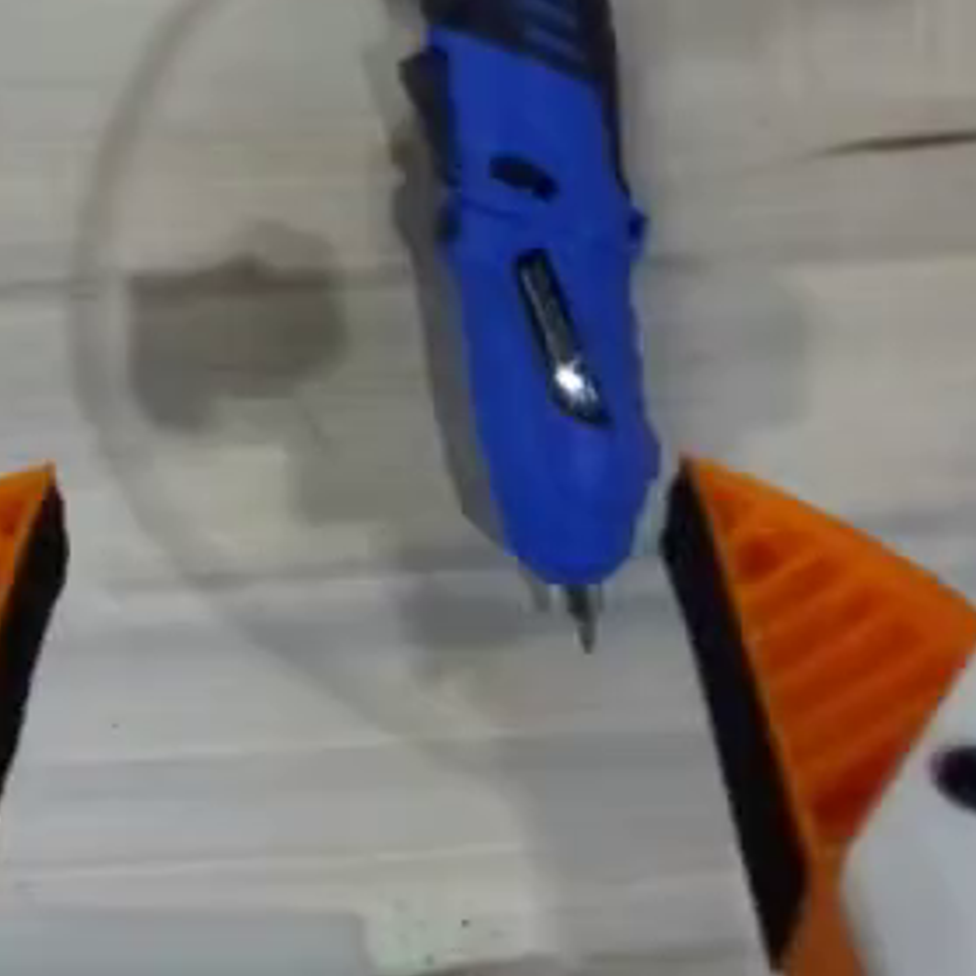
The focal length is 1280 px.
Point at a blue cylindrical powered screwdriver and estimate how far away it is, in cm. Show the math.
Location: (526, 215)
Edge pixels: (438, 245), (642, 212)
Apparent span = √((642 − 438)² + (245 − 212)²) = 207 px
Real span ≈ 5.3 cm
Depth = focal length × real span / apparent span = 1280 × 5.3 / 207 = 32.8 cm
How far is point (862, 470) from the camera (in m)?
0.39
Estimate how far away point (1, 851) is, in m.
0.41
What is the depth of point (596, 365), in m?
0.33
